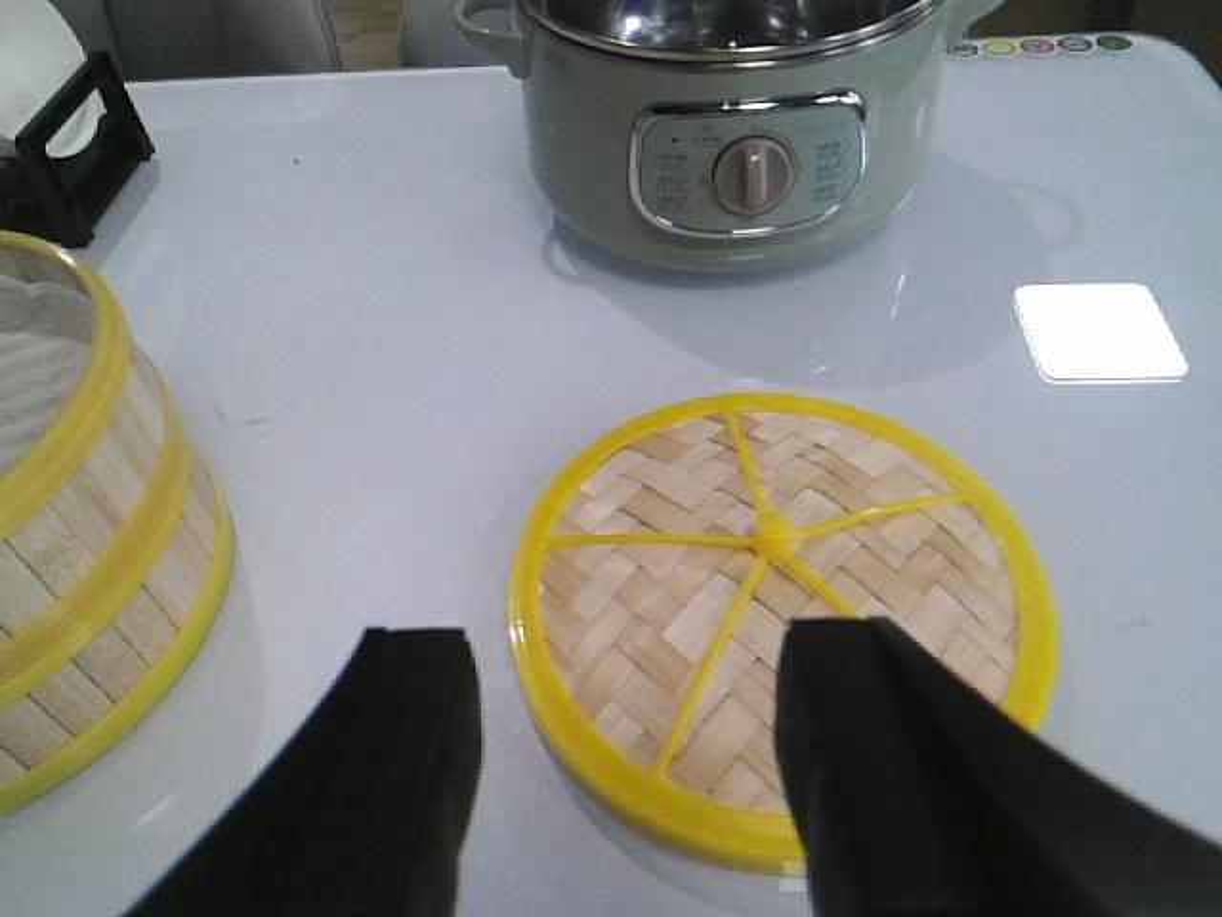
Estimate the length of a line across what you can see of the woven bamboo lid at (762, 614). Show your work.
Real size ~ 21.6 cm
Edges: (552, 744), (980, 481)
Apparent size = sqrt((980 - 552)**2 + (744 - 481)**2) = 502 px
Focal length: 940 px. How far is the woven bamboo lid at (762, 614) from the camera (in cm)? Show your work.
Distance from the camera = focal length * real size / apparent size = 940 * 21.6 / 502 = 40.4 cm
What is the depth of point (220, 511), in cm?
43.4
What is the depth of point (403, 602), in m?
0.415
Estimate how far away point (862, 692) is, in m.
0.097
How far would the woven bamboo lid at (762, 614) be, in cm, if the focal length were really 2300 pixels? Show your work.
Distance from the camera = focal length * real size / apparent size = 2300 * 21.6 / 502 = 99.0 cm
